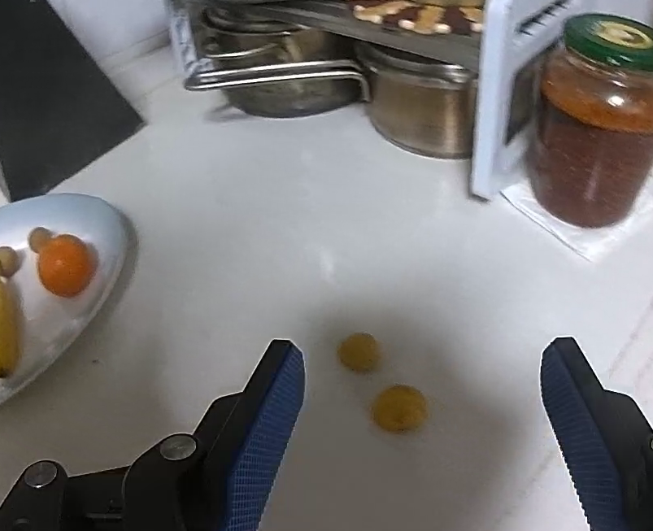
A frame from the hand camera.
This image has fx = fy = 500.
Prompt: From the camera, how far is the spot at pixel <32, 80>? [centimetres] Format: JSON
Response: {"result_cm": 38.7}

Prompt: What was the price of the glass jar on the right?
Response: The price of the jar cannot be determined from the photo.

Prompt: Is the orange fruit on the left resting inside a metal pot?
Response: No, it is not.

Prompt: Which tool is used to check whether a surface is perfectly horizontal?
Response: A spirit level.

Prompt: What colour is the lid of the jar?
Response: Mainly green.

